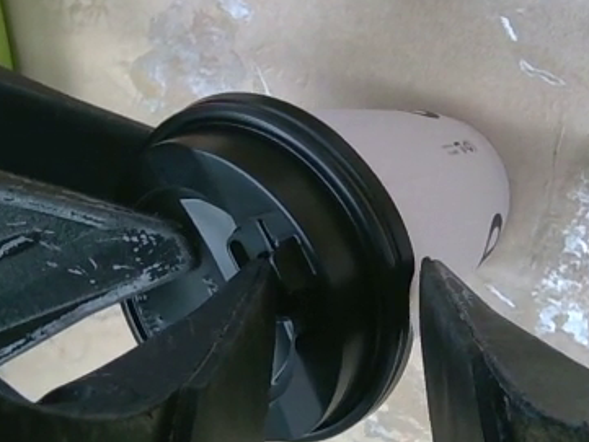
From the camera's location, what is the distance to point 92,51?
14.10 inches

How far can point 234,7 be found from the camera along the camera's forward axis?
0.948ft

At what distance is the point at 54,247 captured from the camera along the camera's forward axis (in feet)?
0.494

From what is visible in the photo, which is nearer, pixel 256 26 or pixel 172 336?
pixel 172 336

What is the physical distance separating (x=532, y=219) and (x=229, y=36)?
0.159 metres

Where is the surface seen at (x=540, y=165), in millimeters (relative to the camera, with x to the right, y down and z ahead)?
(87, -20, 219)

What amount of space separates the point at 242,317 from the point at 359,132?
0.256ft

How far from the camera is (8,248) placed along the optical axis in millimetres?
149

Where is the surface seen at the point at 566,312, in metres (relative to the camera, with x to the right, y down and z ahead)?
(0.099, 0.033, 0.226)

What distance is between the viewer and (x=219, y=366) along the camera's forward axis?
3.40 inches

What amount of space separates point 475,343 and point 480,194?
0.117 metres

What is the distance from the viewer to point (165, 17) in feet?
1.042

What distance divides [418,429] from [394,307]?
0.157 metres

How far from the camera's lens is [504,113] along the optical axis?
223mm

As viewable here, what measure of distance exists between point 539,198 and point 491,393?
16.5cm

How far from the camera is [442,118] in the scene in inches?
8.93

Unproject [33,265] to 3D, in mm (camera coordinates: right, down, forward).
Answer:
(-59, 10, 152)

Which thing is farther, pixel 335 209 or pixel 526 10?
pixel 526 10

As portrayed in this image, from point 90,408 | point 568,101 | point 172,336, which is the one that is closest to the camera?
point 90,408

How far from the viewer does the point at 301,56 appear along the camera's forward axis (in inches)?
10.74

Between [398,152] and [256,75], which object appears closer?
[398,152]

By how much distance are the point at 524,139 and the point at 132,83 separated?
0.693ft

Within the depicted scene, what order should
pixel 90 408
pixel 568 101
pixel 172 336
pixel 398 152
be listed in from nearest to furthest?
1. pixel 90 408
2. pixel 172 336
3. pixel 398 152
4. pixel 568 101
